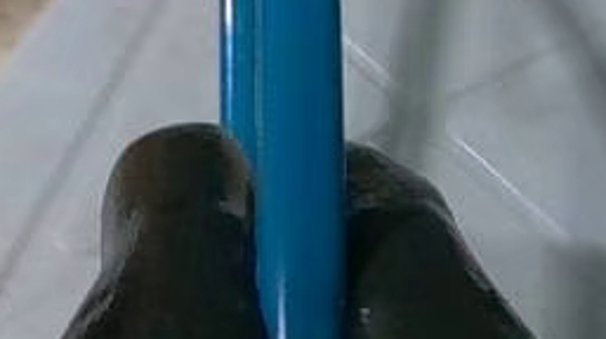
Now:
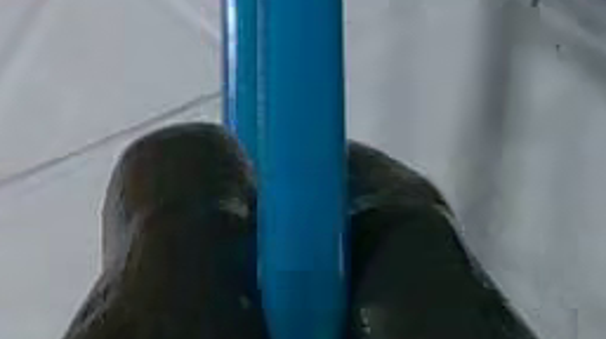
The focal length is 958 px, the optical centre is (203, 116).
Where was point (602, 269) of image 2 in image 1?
out of view
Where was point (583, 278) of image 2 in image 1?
out of view
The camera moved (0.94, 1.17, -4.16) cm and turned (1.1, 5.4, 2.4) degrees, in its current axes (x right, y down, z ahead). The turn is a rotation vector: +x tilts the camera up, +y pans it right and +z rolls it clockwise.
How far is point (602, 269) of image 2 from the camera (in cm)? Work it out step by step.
Match in image 1: out of view, so can't triangulate
Depth ~ 22.5 cm
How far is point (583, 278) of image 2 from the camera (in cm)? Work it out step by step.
Match in image 1: out of view, so can't triangulate
Depth ~ 22.1 cm
